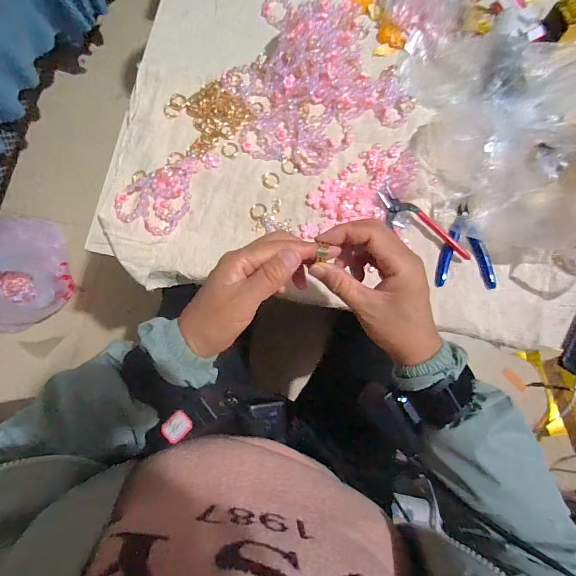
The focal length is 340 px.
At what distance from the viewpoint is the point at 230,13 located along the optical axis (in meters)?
0.513

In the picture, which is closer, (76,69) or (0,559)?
(0,559)

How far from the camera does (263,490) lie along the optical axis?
26.1 cm

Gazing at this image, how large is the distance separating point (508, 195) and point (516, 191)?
1.0 centimetres

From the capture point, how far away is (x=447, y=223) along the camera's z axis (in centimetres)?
48.0

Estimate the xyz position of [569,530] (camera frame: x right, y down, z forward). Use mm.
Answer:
(234, 201, 285)

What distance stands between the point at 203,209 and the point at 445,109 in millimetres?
361

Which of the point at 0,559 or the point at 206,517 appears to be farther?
the point at 206,517

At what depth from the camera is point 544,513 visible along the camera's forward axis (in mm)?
285

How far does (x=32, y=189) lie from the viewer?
42.56 inches

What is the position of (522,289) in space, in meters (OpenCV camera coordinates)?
(0.323, 0.001, 0.473)

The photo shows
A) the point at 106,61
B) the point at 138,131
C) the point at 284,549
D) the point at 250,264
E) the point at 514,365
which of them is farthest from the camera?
the point at 106,61

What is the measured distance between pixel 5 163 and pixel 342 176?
0.912 meters

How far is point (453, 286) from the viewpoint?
0.473 m

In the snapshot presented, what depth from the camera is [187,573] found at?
183 millimetres

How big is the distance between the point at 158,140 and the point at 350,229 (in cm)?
33.2

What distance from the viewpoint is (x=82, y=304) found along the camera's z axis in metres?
0.962

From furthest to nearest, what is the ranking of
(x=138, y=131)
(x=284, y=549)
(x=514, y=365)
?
(x=514, y=365)
(x=138, y=131)
(x=284, y=549)

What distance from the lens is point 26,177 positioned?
105.7 centimetres

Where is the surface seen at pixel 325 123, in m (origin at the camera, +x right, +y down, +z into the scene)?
(0.053, -0.234, 0.489)

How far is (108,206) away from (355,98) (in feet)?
1.213

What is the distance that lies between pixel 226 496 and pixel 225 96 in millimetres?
480

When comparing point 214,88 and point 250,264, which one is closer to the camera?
point 250,264
